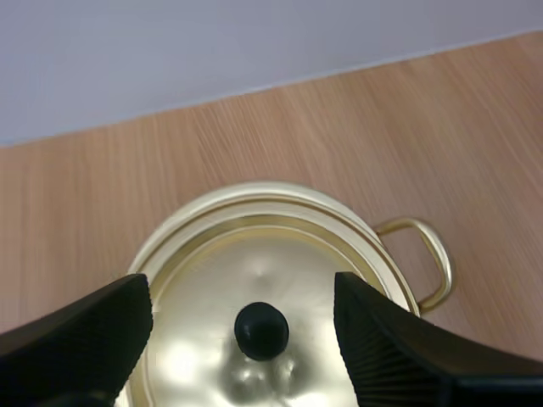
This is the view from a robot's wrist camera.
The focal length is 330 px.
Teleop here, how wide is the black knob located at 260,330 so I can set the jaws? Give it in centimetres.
About 2.5 cm.
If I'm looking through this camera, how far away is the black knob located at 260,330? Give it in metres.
Roughly 0.149 m from the viewpoint.
